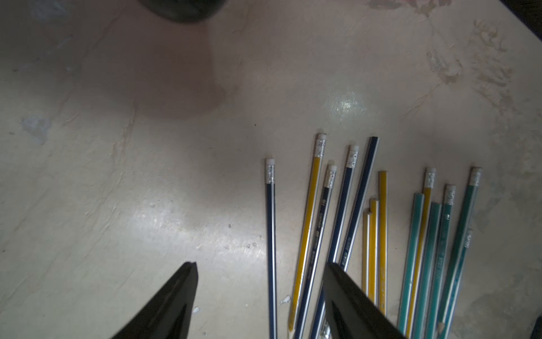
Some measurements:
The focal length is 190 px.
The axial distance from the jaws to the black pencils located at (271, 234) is 2.1 inches.
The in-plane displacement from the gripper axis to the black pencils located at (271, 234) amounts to 0.3 inches to the right and 1.2 inches down.
